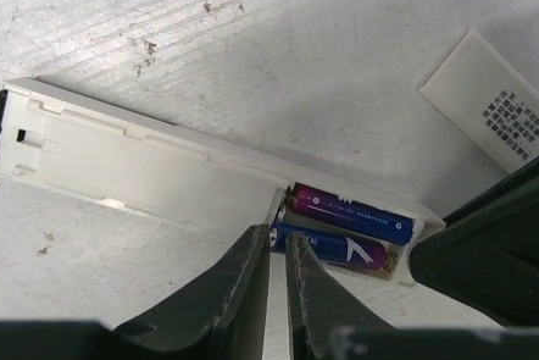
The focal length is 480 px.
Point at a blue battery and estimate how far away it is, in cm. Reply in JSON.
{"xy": [310, 203], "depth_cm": 15.8}
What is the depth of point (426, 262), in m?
0.158
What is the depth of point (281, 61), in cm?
16.8
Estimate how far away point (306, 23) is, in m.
0.165
